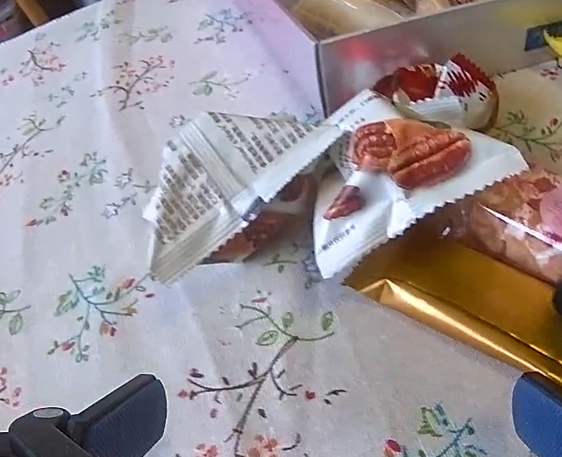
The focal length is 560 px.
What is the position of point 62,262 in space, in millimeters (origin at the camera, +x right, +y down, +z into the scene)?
(-99, 15, 242)

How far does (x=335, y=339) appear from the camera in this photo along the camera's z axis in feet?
0.631

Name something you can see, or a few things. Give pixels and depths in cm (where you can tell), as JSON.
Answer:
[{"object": "pink box", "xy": [491, 56]}, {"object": "bench", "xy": [39, 191], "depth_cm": 27.8}, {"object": "gold bar", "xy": [491, 320], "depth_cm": 17.2}]

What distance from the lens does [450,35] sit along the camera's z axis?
0.782 ft

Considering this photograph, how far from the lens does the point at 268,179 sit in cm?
18.9

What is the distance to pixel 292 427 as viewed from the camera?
0.174 m

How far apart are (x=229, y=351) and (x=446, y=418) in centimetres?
7.9

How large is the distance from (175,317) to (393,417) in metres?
0.090

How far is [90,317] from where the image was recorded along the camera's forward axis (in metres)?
0.219

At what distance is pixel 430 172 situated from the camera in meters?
0.172

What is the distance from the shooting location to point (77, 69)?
0.356 m

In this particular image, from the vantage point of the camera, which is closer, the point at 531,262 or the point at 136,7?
the point at 531,262

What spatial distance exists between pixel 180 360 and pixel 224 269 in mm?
42

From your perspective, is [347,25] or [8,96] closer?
[347,25]

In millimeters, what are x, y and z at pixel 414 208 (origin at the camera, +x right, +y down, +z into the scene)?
(41, -6, 171)

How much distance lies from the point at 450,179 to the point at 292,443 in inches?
3.83

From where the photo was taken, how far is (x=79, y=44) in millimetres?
381

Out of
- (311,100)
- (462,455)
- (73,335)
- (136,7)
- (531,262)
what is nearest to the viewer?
(462,455)
